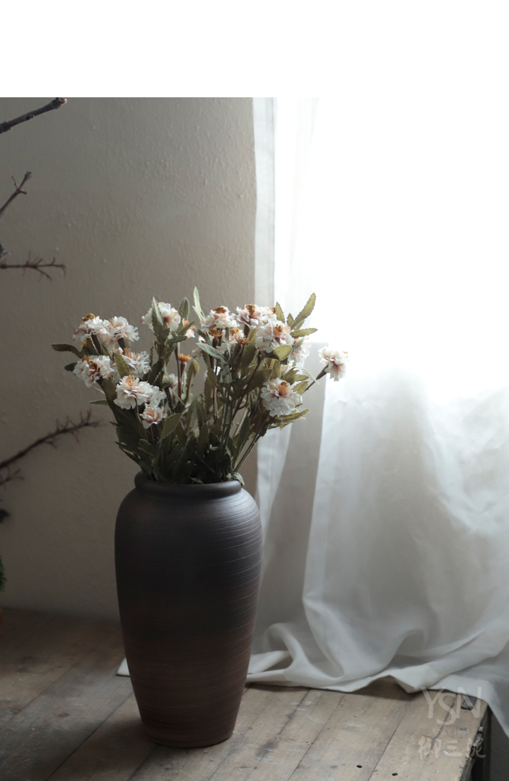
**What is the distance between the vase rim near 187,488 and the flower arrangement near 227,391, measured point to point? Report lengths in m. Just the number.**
0.13

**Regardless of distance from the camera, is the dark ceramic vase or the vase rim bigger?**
dark ceramic vase

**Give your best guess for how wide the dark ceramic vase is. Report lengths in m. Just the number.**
0.16

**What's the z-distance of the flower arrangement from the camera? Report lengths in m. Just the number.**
1.26

